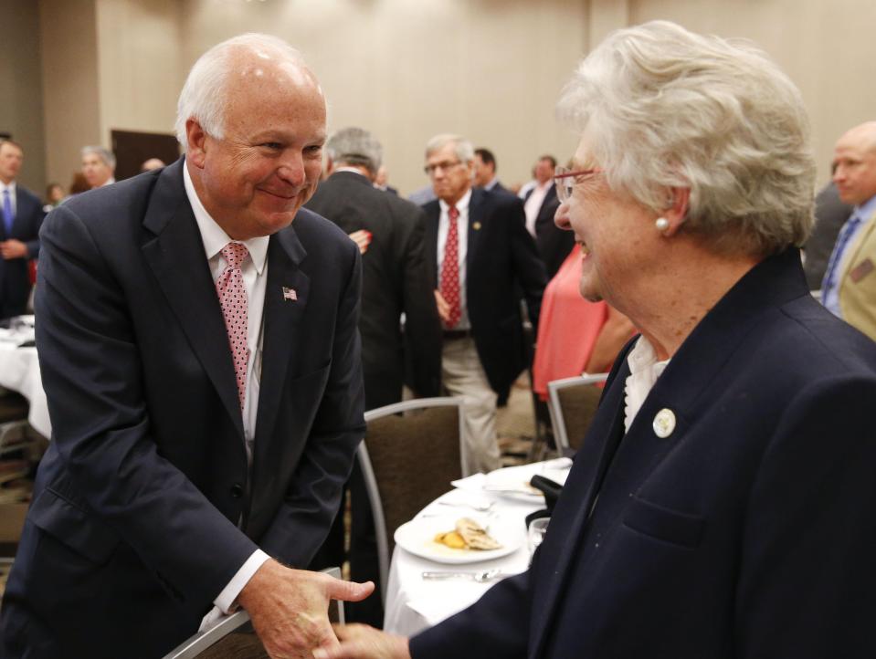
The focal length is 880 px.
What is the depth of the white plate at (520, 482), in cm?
254.9
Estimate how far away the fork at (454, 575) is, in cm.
192.4
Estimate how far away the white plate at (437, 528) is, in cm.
211.5
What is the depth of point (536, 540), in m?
1.878
